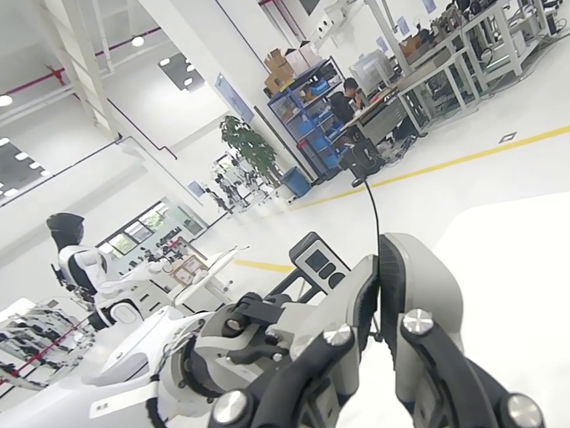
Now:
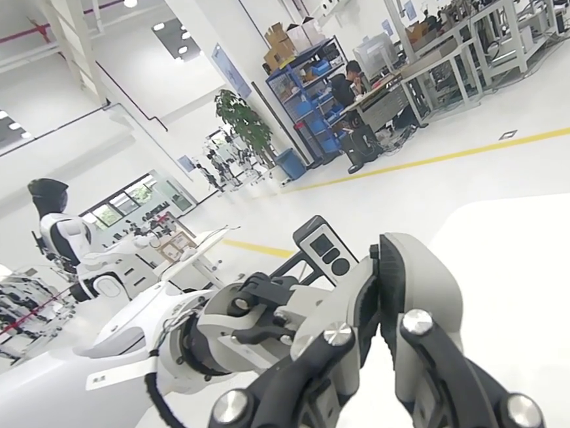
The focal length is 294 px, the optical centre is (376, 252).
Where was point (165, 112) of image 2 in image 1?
[173, 141]
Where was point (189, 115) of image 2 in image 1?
[196, 142]
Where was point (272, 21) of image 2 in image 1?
[270, 48]
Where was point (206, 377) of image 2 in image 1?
[208, 399]
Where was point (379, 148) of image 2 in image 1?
[381, 160]
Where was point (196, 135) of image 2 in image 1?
[204, 161]
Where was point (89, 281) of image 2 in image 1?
[106, 309]
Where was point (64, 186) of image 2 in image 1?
[80, 219]
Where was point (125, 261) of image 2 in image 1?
[140, 287]
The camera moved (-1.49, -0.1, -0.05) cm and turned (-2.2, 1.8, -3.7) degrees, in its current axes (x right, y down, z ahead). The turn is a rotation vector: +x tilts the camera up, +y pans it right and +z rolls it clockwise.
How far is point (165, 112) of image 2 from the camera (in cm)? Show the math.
Same point in image 1: (173, 141)
Lens distortion: small
Without the rotation = (173, 141) rotated by (2.2, -1.8, 3.7) degrees = (164, 111)
Parallax in x = 164 - 165 = -1 px, too small to triangulate
Estimated depth ≈ 574.7 cm
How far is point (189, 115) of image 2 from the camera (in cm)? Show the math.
Same point in image 1: (196, 142)
Lens distortion: small
Without the rotation = (196, 142) rotated by (2.2, -1.8, 3.7) degrees = (188, 114)
Parallax in x = 188 - 189 = -1 px, too small to triangulate
Estimated depth ≈ 578.7 cm
